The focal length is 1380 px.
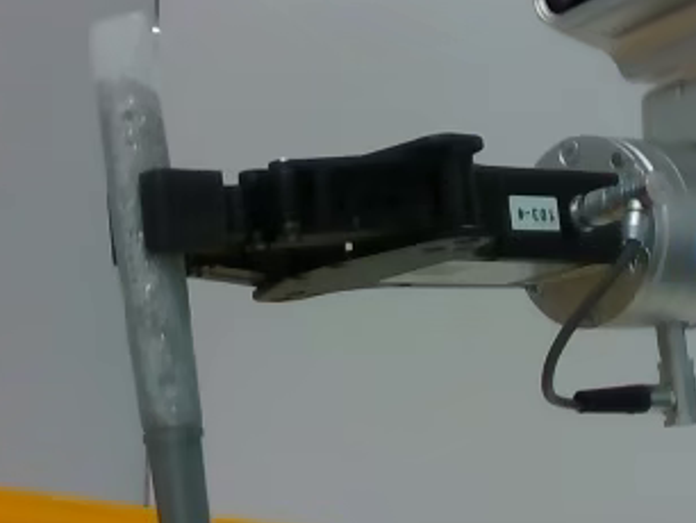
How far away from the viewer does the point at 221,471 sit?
897 mm

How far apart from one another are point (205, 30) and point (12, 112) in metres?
0.183

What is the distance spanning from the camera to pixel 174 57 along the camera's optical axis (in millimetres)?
897

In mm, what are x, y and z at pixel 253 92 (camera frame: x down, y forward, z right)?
(-108, 885, -60)

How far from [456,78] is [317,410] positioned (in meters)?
0.225

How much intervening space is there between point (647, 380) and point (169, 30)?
1.222ft

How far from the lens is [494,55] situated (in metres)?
0.845

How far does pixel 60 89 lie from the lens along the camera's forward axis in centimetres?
79.4

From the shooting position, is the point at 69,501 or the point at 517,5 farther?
the point at 517,5

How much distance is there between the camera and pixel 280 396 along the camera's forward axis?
0.886m

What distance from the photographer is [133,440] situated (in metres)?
0.893

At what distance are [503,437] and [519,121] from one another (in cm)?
19.3

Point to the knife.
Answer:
[155, 330]

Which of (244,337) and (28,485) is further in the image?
(244,337)

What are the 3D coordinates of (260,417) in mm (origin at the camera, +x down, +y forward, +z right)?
(101, 889, -57)

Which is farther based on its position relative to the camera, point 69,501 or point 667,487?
point 667,487

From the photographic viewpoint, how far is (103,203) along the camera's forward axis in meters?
0.844

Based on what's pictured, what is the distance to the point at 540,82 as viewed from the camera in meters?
0.838
